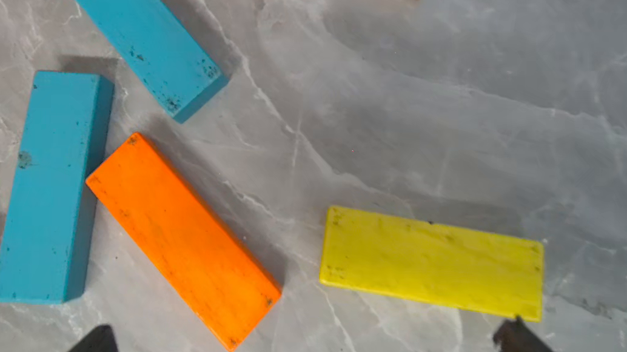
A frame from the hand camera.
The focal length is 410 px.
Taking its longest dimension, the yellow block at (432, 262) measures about 3.5 inches.
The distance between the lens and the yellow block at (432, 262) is 6.5 inches.
